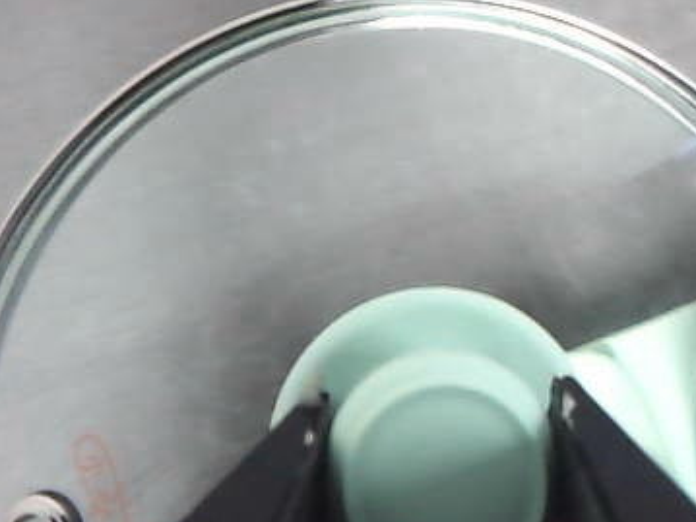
Looking through the camera, point column 462, row 340 is about 12.2 centimeters away.
The lid near column 390, row 183 lies at a distance from point column 462, row 340 of about 35.6 centimeters.
The camera is separated from the lid near column 390, row 183 by 47.3 centimeters.
Seen from the camera, of point column 28, row 257 and point column 194, row 394 the further one is point column 194, row 394.
Point column 520, row 511 has a depth from the camera of 10.6 centimeters.
